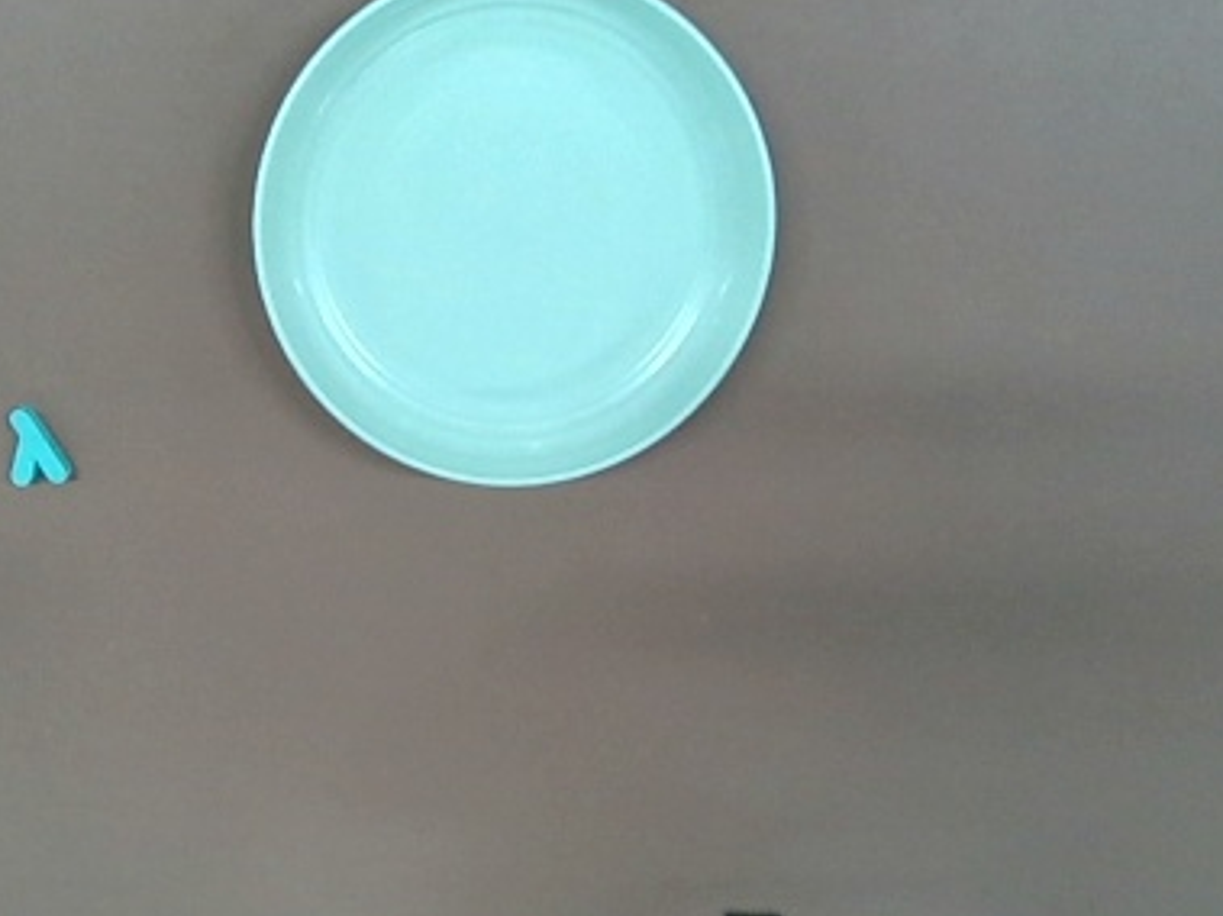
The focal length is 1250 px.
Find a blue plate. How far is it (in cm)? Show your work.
Position in the image: (514, 208)
Edge pixels: (256, 222), (772, 222)
Apparent size = 772 - 256 = 516 px
Physical size ≈ 19.7 cm
Depth = focal length * physical size / apparent size = 1250 * 19.7 / 516 = 47.7 cm
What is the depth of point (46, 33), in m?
0.47
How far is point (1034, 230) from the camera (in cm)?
50.3
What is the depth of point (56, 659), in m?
0.56
